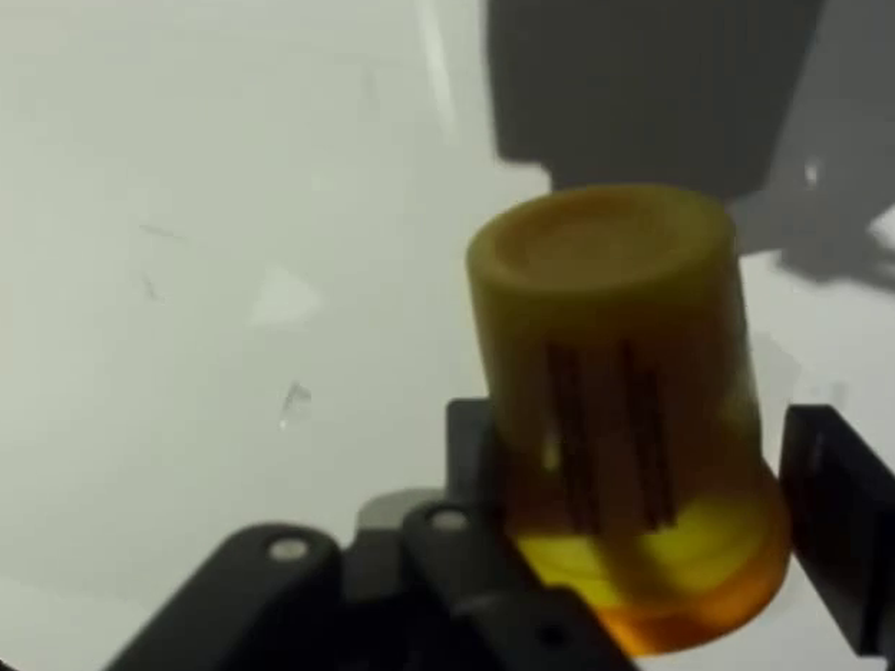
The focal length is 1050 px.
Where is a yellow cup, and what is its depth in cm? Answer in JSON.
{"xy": [621, 390], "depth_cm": 13.9}
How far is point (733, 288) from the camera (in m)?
0.145
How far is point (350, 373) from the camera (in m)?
0.269
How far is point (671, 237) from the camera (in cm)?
14.5
